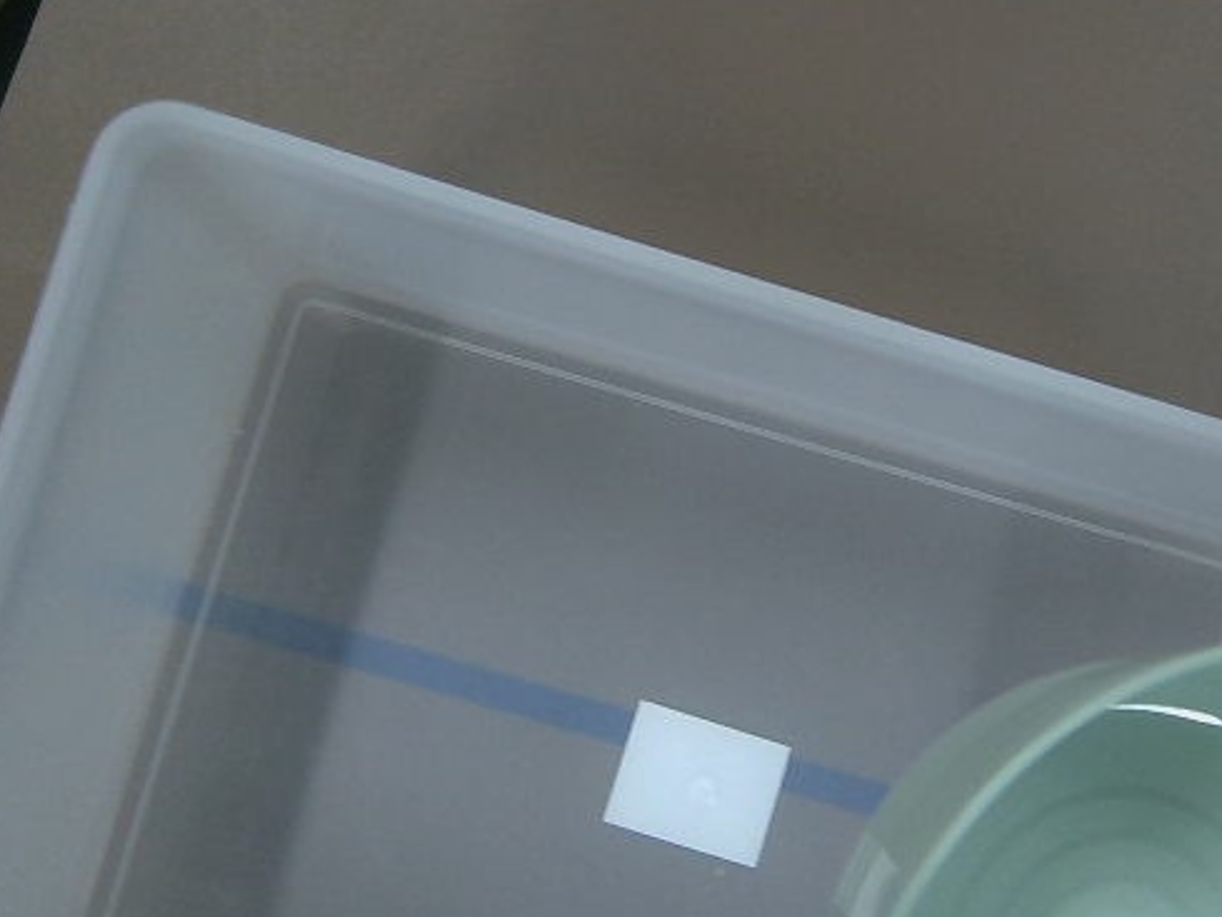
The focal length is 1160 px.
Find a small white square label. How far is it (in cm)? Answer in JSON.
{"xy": [698, 783], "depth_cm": 33.1}
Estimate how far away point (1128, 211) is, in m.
0.365
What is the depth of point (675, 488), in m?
0.338
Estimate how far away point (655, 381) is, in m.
0.337
